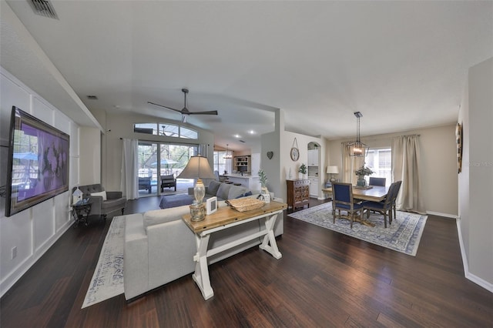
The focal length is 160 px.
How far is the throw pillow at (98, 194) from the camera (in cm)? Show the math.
Opposite edges: (90, 195), (106, 193)
Actual size ~ 39.1 cm
Apparent size = sqrt((106 - 90)**2 + (195 - 193)**2) = 16 px
Depth = focal length * actual size / apparent size = 160 * 39.1 / 16 = 391.0 cm
